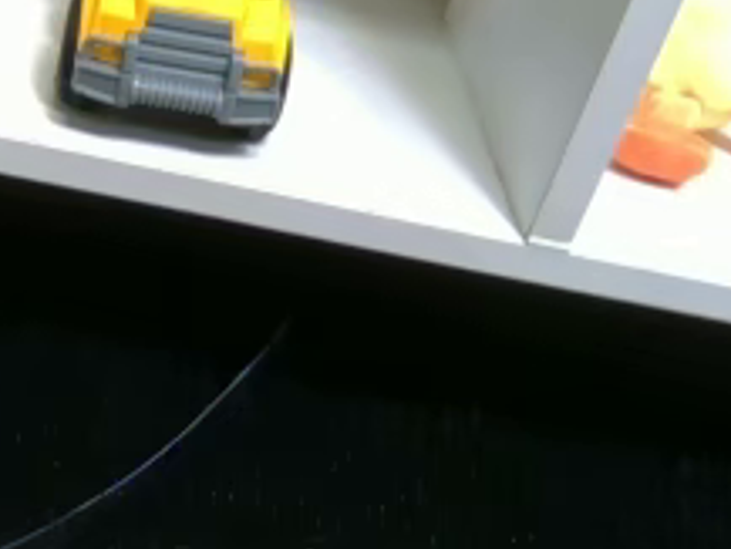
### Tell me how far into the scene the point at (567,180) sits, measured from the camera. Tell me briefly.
0.316 m from the camera.

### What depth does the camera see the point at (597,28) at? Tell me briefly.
Close to 0.308 m.

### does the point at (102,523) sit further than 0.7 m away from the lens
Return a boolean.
false

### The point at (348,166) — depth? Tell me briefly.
About 0.327 m from the camera.

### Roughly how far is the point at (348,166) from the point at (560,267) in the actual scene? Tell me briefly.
I get 0.066 m.

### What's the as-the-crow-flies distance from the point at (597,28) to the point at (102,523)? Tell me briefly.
I get 0.192 m.

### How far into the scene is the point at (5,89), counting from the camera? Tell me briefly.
Close to 0.305 m.

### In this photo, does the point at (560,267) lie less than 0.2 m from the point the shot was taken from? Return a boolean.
false

